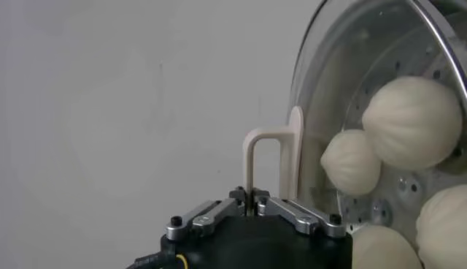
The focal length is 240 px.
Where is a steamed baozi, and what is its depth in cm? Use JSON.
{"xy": [351, 164], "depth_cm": 26.3}
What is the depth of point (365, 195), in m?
0.281
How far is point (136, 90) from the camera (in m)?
0.520
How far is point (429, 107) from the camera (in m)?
0.179
